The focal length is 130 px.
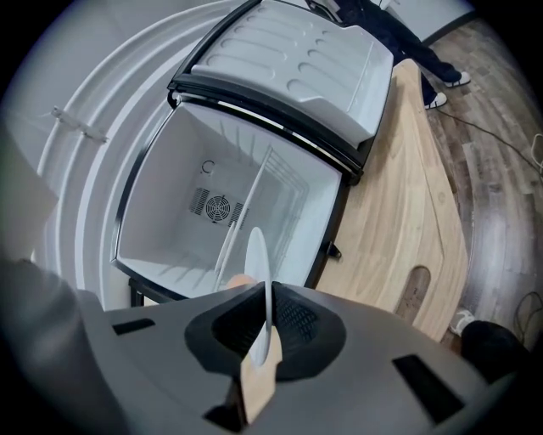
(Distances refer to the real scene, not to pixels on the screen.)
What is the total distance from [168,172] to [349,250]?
467mm

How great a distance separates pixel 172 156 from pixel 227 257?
0.933ft

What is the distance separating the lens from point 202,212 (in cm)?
40.2

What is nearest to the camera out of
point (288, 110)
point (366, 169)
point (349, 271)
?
point (288, 110)

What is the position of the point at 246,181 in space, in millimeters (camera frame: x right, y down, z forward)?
(-87, -131, 433)

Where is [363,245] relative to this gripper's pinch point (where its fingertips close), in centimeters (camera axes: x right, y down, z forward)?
(18.3, -0.2, 10.5)

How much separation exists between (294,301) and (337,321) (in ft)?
0.093

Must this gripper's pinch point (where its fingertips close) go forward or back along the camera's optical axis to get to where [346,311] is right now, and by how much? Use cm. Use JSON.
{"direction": "back", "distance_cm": 5.4}

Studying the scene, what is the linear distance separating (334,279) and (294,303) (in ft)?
0.751

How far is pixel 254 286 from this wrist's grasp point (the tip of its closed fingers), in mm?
16

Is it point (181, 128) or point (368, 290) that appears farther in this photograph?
point (181, 128)

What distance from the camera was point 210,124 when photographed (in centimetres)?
24.8

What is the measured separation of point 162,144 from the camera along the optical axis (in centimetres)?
20.6

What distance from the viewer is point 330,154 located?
243 millimetres

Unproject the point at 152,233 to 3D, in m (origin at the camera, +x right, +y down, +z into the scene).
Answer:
(-0.324, 0.039, 0.274)

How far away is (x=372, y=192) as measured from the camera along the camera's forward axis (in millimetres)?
230

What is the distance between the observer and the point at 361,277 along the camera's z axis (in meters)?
0.189

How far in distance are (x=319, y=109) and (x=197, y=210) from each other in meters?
0.433

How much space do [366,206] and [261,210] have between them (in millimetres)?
316

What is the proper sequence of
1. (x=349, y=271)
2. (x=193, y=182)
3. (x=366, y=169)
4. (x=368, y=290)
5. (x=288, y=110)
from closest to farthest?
(x=368, y=290), (x=288, y=110), (x=349, y=271), (x=366, y=169), (x=193, y=182)

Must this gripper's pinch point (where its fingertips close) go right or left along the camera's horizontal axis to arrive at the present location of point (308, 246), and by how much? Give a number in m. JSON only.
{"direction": "right", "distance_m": 0.095}

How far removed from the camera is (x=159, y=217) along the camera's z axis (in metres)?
0.297

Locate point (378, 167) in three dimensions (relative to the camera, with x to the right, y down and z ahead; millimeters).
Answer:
(239, -114, 225)

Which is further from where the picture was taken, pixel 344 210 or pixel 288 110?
pixel 344 210

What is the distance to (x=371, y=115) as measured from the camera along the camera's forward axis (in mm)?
166

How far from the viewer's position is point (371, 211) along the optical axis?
22.0 centimetres
